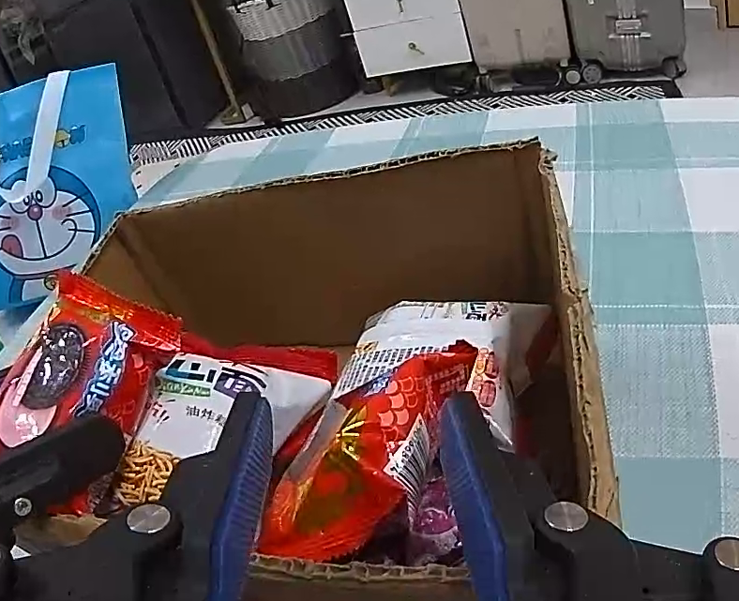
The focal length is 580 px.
In this picture, how far from the camera is the spot at pixel x=8, y=452 in centimeters? Just the number.
Answer:
12.4
Depth reading at the spot at pixel x=102, y=556 in centimeters? Just the number.
Answer:
6.9
Estimate how far from the lens the spot at pixel x=552, y=144 is. (Unit: centimeters) Just the number.
Answer:
45.1
Let me know the depth of the spot at pixel x=336, y=56. (Unit: centimeters) Just the number.
Answer:
209.9
Need to know the nearer one: the spot at pixel x=227, y=376 or the spot at pixel x=344, y=492.
Answer:
spot at pixel x=344, y=492
Please estimate how far the spot at pixel x=336, y=56 lies from the spot at pixel x=535, y=9. (Unit: centimeters) Just the number.
Answer:
83.1
Camera-to-spot at pixel x=535, y=9 range in centimeters? Just the number.
Answer:
159.4
